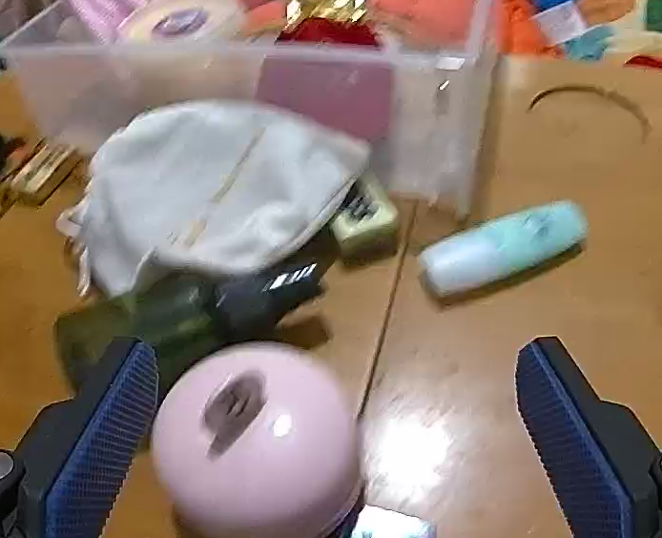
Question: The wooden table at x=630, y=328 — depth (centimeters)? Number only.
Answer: 20.7

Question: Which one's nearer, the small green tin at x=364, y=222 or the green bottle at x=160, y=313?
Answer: green bottle

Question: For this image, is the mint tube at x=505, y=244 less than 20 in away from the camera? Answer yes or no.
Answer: yes

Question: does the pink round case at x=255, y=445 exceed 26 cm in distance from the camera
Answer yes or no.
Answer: no

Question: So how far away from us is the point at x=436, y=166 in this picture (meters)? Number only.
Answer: 0.244

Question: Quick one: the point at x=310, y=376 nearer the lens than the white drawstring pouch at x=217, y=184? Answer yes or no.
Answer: yes

